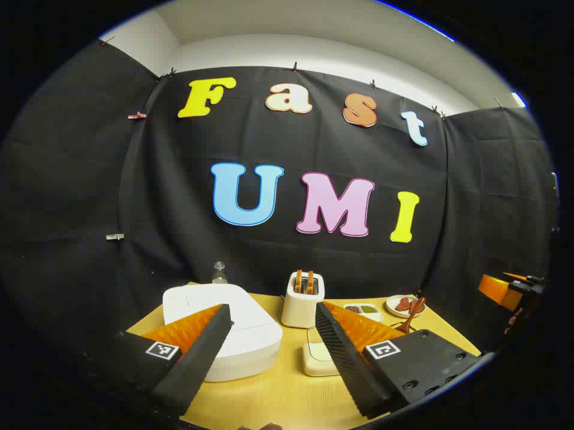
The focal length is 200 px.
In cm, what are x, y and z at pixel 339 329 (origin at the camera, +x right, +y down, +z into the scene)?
(3.3, 7.8, 9.3)

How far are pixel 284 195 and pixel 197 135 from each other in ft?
1.738

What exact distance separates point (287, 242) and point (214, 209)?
354mm

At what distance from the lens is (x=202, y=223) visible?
2.551ft

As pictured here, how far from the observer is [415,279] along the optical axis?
0.773m

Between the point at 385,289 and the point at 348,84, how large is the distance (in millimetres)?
1231

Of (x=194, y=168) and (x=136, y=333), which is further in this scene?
(x=194, y=168)

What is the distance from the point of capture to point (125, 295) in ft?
2.107

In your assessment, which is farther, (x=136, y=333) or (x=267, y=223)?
(x=267, y=223)

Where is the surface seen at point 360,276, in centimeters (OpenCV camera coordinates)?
(33.9, 31.2, 78.7)

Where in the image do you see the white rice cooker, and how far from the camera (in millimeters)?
[249, 341], 260 millimeters

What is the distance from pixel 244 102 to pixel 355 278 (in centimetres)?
108.0

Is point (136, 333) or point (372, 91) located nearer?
point (136, 333)

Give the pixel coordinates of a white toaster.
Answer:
(304, 301)

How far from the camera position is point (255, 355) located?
245mm

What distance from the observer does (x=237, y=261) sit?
78.8 centimetres

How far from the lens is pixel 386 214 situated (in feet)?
2.598

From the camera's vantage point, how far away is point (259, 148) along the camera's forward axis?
0.786m

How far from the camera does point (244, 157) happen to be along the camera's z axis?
0.785 m

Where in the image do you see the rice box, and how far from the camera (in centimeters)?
(317, 352), 37.6 centimeters
